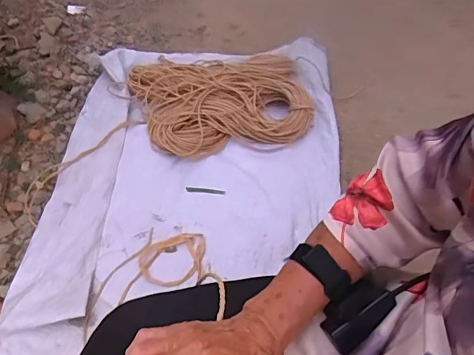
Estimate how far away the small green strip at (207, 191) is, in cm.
106.8
